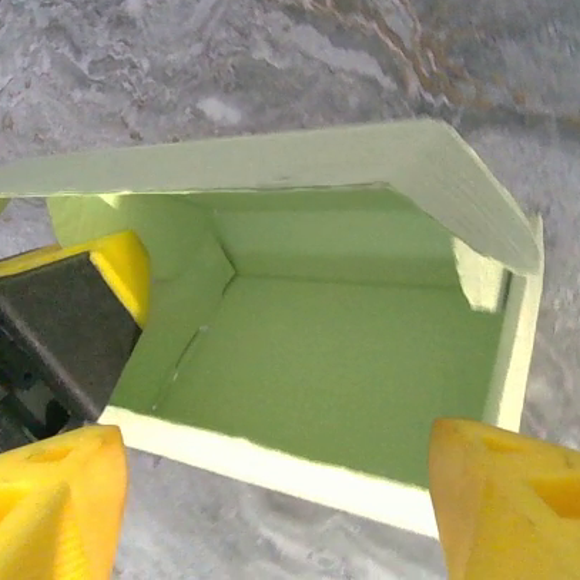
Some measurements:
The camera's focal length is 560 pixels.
Input: What's the forward offset of the paper box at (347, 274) from the fingertips along the tool axis? No need to be exact.
Output: about 147 millimetres
Input: Is the target, the paper box, left or right of where the fingers are?
Output: right
